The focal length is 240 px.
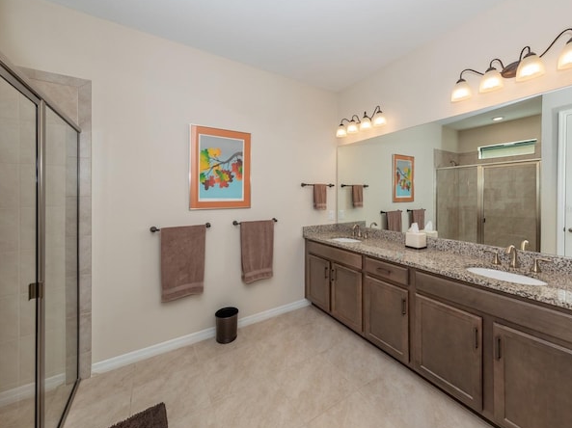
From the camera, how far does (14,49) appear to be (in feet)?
5.25

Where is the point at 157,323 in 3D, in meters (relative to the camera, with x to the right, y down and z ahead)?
(-1.11, 0.95, 2.14)

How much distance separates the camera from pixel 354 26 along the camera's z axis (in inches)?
73.5

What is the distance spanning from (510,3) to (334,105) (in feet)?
5.77

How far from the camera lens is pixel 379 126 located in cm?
253

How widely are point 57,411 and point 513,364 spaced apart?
2578 millimetres

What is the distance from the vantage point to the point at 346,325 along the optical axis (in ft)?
7.90

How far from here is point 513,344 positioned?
1.23 metres

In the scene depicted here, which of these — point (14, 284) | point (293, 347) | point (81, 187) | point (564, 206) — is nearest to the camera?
point (14, 284)

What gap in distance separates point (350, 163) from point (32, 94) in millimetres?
2732

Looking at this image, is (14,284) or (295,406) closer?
(14,284)

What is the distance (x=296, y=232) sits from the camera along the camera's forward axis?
9.35 feet

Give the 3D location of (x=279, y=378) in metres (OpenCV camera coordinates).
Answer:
(-0.05, 1.22, 1.82)

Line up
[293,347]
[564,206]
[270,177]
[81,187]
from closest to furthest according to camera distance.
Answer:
1. [564,206]
2. [81,187]
3. [293,347]
4. [270,177]

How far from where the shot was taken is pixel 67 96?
175 cm

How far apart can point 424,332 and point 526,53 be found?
1974 mm

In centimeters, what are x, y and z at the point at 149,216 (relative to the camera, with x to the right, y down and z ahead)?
(-115, 2, 206)

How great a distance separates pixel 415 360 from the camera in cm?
174

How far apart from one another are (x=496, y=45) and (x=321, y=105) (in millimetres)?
1689

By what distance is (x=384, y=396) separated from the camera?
1628 millimetres

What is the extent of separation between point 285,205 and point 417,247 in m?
1.39

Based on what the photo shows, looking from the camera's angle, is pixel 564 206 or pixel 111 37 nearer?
pixel 564 206
